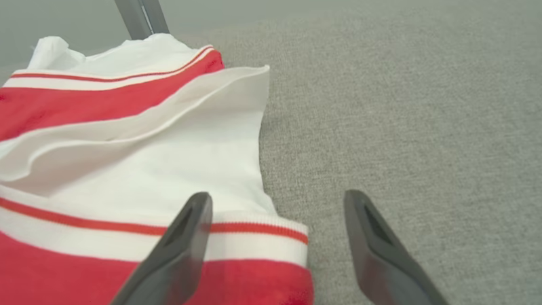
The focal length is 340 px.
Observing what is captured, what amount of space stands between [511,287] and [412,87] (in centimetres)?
12.5

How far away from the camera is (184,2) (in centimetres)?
57.8

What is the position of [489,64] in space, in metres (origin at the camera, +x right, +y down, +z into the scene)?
(0.141, -0.057, 0.219)

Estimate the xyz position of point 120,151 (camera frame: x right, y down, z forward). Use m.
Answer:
(-0.075, 0.000, 0.164)

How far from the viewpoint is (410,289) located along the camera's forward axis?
7.0 centimetres

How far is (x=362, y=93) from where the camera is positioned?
204mm

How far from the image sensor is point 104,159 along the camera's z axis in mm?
162

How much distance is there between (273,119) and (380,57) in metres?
0.10

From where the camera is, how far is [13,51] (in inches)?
23.59

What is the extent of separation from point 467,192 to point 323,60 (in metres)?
0.13

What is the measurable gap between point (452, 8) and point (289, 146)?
0.22m

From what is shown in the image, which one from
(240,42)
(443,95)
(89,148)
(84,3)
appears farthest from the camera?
(84,3)

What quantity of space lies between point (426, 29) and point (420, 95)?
93 mm

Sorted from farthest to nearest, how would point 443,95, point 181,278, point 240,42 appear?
1. point 240,42
2. point 443,95
3. point 181,278

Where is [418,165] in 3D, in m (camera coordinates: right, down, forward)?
(0.070, 0.006, 0.158)

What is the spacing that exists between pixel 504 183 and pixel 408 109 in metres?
0.06

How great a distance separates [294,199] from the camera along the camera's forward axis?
150 millimetres

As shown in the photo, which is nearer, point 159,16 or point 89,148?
point 89,148

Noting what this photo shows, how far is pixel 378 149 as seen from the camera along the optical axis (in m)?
0.17

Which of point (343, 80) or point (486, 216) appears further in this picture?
point (343, 80)

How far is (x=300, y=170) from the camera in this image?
163 mm

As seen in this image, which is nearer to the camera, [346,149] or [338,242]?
[338,242]

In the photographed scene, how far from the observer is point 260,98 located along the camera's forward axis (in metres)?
0.18
